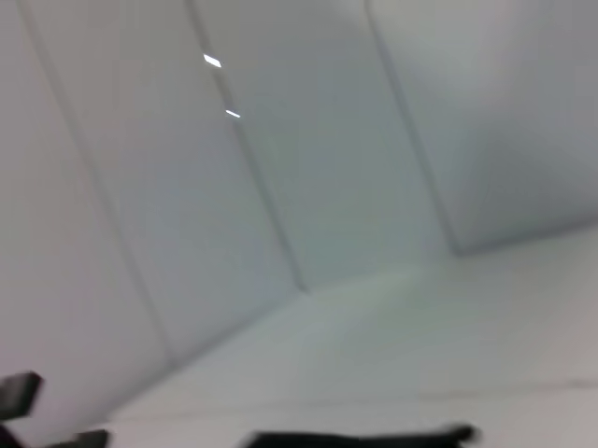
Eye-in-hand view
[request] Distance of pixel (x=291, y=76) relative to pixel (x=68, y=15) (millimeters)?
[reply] Roughly 373 mm
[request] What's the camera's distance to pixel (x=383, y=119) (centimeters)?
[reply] Roughly 95.6 cm
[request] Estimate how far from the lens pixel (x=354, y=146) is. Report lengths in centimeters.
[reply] Roughly 99.0 cm
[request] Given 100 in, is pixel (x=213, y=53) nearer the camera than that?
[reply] Yes
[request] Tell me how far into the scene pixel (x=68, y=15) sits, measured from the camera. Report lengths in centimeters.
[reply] Roughly 92.1 cm
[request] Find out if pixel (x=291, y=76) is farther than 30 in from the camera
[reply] Yes
